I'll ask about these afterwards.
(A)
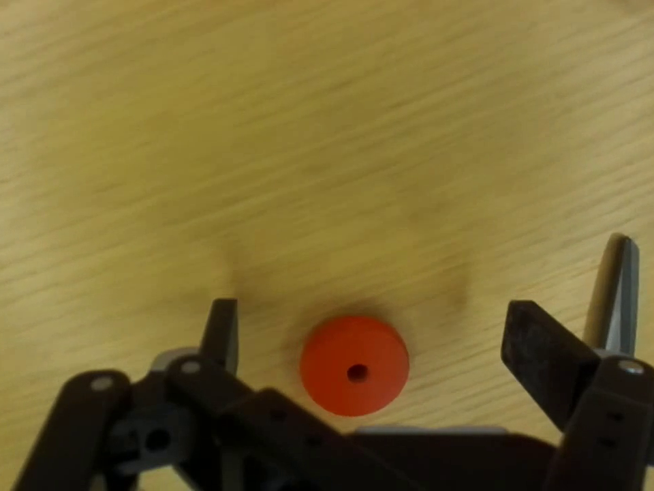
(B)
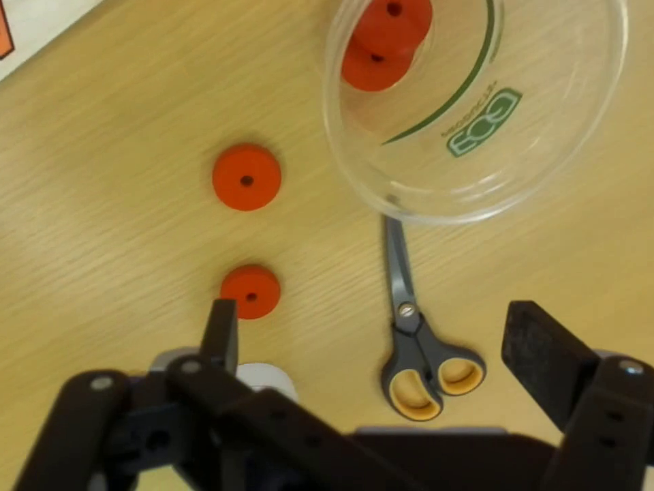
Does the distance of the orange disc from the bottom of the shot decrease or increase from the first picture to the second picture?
increase

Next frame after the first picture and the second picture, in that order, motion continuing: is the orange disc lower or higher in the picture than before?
higher

